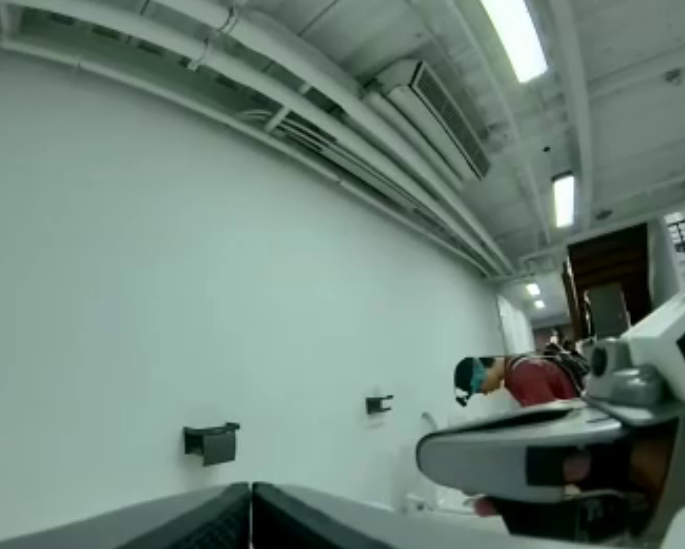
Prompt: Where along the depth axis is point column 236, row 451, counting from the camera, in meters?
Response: 1.04

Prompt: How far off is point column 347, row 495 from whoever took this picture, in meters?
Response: 1.44

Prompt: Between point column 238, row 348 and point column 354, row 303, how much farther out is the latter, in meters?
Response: 0.75

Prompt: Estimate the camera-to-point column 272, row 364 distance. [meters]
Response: 1.31

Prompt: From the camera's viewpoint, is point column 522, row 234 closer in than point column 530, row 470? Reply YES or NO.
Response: NO

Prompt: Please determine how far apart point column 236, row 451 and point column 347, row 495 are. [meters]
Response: 0.76

